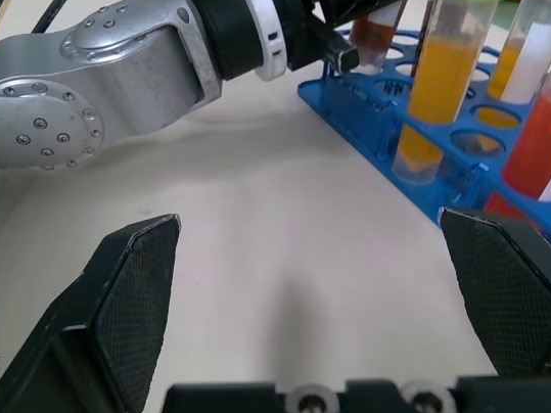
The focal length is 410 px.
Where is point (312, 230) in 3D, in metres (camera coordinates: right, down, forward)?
(0.019, 0.013, 0.213)

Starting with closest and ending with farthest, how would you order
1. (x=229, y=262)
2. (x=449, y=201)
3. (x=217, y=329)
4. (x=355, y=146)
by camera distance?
(x=217, y=329) → (x=229, y=262) → (x=449, y=201) → (x=355, y=146)

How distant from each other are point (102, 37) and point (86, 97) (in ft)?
0.09

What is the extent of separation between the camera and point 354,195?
9.31 inches

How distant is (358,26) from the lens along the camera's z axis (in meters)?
0.25

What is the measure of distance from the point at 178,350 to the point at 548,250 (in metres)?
0.13

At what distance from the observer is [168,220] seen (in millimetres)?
95

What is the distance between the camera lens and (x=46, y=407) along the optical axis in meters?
0.06

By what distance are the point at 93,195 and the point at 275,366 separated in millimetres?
142

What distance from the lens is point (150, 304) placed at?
8.1 centimetres

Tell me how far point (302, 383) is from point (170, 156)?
166 mm

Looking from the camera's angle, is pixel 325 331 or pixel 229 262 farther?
pixel 229 262

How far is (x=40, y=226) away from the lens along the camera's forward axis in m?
0.20

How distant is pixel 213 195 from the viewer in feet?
0.76

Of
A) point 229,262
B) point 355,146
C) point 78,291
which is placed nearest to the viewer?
point 78,291

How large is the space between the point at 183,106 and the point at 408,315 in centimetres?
15.0

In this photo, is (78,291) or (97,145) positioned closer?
(78,291)

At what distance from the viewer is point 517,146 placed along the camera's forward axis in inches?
6.86

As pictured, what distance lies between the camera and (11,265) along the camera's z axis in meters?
0.18

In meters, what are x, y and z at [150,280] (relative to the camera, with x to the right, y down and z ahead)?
(-0.025, 0.015, 0.082)

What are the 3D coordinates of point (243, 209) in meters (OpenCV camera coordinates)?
(-0.017, 0.002, 0.223)

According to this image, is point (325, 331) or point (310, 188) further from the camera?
point (310, 188)

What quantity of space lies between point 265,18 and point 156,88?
6.1 centimetres
